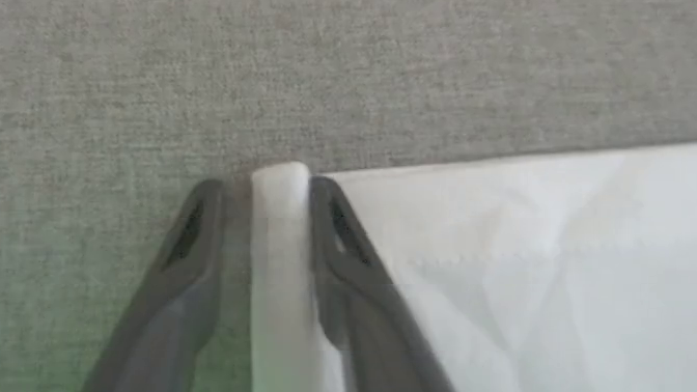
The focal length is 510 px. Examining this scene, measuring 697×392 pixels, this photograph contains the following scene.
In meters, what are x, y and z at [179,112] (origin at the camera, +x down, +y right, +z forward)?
(-0.018, -0.035, 0.103)

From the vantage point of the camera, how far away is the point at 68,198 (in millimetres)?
95

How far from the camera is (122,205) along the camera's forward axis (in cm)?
9.7

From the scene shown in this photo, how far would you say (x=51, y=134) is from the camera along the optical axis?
0.096m

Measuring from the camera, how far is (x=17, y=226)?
9.1 centimetres

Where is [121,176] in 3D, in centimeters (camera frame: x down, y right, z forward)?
(-0.4, -4.6, 9.8)

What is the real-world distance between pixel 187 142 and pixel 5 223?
0.040 meters

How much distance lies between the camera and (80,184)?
0.096 meters

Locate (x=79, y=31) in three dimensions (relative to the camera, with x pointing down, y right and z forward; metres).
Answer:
(-0.036, -0.058, 0.101)

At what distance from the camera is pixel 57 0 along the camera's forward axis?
10.0 centimetres

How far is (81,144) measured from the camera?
0.318 feet

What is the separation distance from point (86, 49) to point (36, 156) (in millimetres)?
26

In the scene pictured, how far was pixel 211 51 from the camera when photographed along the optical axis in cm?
10.6

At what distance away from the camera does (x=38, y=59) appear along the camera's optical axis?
0.320 feet
